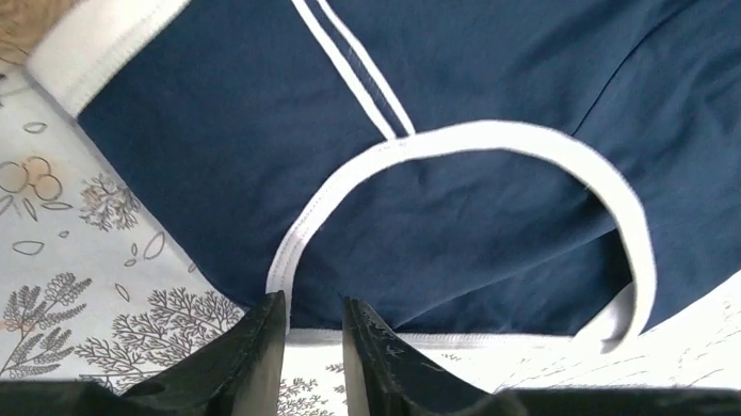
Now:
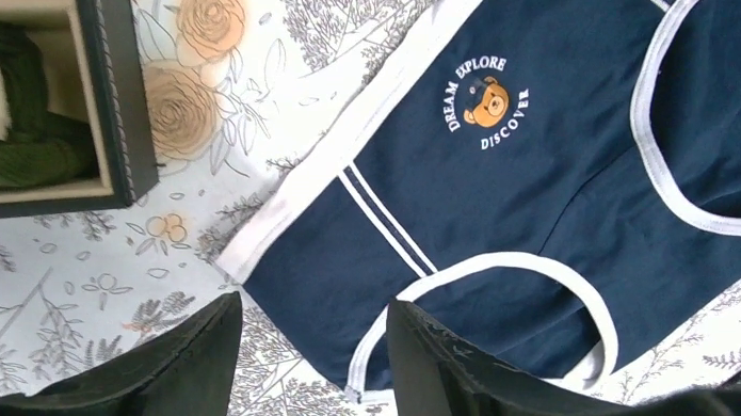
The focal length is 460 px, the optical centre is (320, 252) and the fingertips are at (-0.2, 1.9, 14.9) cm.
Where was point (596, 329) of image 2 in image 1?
[627, 264]
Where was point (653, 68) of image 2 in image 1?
out of view
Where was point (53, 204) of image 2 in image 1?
out of view
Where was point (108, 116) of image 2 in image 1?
out of view
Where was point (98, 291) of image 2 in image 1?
out of view
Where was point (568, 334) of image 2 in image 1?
[583, 273]
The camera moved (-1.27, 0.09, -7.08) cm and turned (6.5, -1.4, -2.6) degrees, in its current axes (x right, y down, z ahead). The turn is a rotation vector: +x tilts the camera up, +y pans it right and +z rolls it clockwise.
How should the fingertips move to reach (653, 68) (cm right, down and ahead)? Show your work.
Match in image 1: out of view, so can't triangulate
Depth by eye ~ 21.0 cm
Right of the camera ~ 15.4 cm
Down from the camera ~ -8.5 cm
From the fingertips = (right, down, depth) - fingertips = (15.4, -8.5, 21.0) - (-0.2, 1.9, 14.9) = (15.6, -10.4, 6.1) cm
Would closing now pinch that exact spot? no
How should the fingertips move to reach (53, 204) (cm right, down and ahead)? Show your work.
Match in image 1: out of view, so can't triangulate
Depth by eye ~ 15.5 cm
Right of the camera = (x - centre x) * depth / focal length = (53 - 320) * 15.5 / 460 = -9.0 cm
Down from the camera = (y - centre y) * depth / focal length = (204 - 252) * 15.5 / 460 = -1.6 cm
From the fingertips = (right, down, depth) - fingertips = (-9.0, -1.6, 15.5) - (-0.2, 1.9, 14.9) = (-8.8, -3.5, 0.6) cm
Would closing now pinch that exact spot? no
